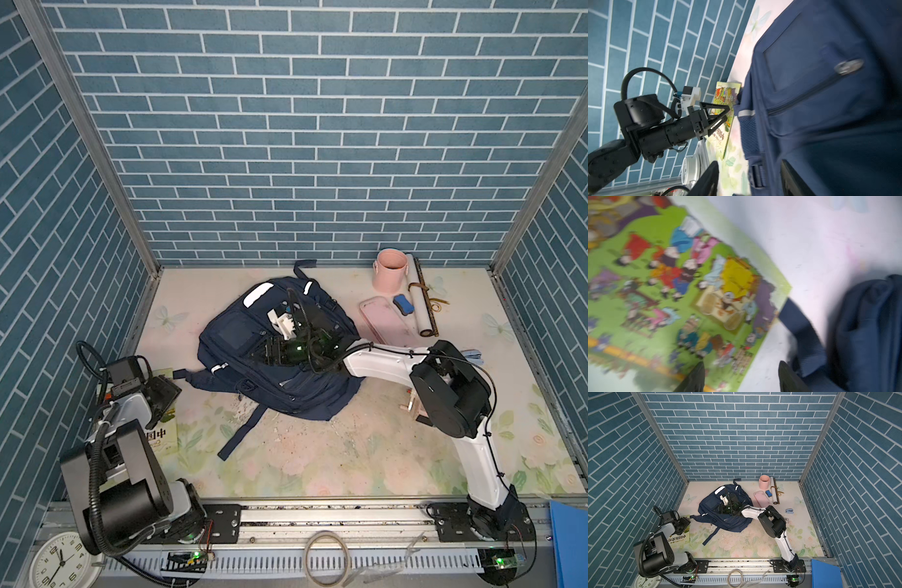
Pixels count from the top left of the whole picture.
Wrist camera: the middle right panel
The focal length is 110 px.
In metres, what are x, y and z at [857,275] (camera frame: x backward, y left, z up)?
(-0.171, -0.180, 0.039)

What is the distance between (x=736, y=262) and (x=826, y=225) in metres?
0.135

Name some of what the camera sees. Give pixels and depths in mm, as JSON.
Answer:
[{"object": "navy strap", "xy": [804, 331], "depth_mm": 124}]

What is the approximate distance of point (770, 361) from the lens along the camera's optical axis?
12.0cm

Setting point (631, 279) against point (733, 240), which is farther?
point (733, 240)

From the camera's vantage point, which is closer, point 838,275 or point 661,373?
point 661,373

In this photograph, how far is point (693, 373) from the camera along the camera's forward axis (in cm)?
8.3

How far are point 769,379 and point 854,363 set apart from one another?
0.093m

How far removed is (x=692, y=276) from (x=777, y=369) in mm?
125

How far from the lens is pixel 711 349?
0.096 metres

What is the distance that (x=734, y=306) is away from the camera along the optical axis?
0.330ft

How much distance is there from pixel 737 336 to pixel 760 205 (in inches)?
4.77

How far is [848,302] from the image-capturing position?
151 millimetres

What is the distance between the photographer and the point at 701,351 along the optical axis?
93 millimetres

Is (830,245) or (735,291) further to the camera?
(830,245)

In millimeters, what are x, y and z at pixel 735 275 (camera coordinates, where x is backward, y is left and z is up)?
(-100, 5, 22)

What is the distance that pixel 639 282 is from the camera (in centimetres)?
7.6

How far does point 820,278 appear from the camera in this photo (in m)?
0.142
